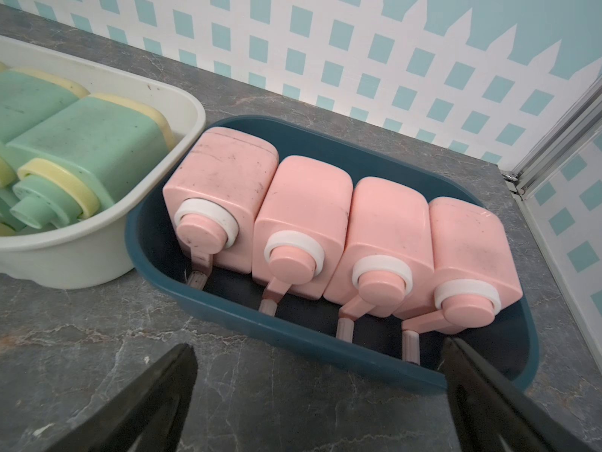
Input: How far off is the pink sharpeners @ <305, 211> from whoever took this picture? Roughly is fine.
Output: Maybe 15 cm.
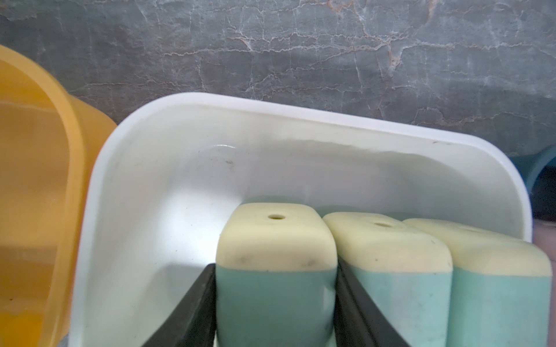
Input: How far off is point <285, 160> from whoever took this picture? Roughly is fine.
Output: Maybe 17 cm.
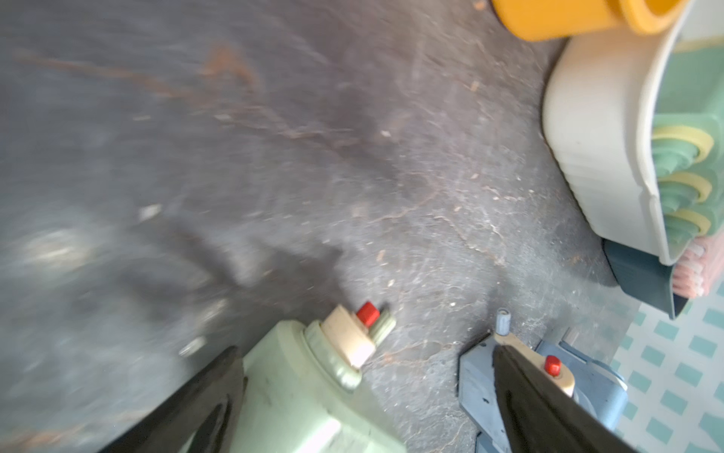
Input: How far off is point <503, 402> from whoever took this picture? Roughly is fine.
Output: Maybe 9 cm.
